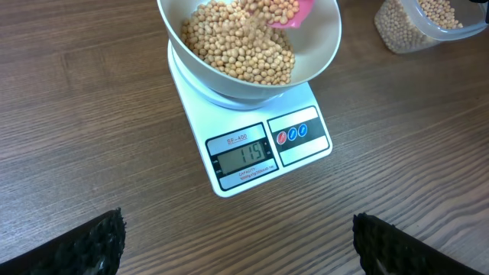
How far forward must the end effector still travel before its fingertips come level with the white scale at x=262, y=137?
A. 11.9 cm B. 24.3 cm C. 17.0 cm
C.
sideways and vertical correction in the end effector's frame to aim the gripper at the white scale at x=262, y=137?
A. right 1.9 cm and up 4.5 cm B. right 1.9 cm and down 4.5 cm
B.
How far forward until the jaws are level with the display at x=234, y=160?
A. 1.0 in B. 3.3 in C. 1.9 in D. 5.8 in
D.
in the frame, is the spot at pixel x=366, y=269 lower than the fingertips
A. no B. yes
B.
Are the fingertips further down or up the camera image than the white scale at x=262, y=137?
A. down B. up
A.
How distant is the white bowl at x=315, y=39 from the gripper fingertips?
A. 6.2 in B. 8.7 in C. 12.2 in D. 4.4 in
B.
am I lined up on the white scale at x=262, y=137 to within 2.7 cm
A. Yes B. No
B.
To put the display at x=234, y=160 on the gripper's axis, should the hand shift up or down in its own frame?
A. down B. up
A.
